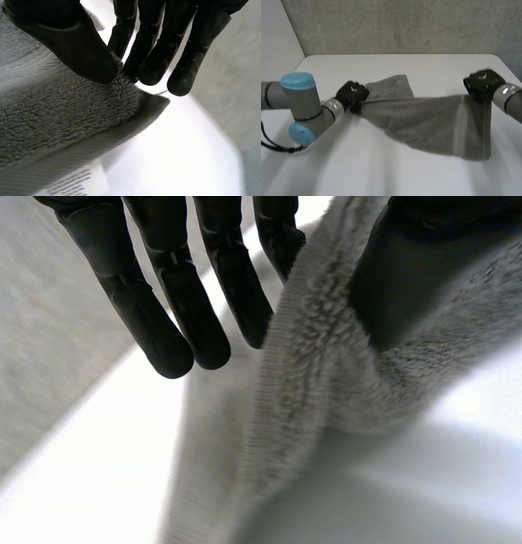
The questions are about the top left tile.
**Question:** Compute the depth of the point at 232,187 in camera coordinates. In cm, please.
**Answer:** 38.9 centimetres

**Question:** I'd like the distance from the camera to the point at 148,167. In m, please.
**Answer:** 0.245 metres

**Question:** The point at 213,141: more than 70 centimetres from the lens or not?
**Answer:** no

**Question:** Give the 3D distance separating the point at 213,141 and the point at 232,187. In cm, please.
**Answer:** 12.3 centimetres

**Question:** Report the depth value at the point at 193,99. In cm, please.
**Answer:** 59.4 centimetres

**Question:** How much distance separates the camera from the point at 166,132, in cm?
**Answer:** 33.8 centimetres

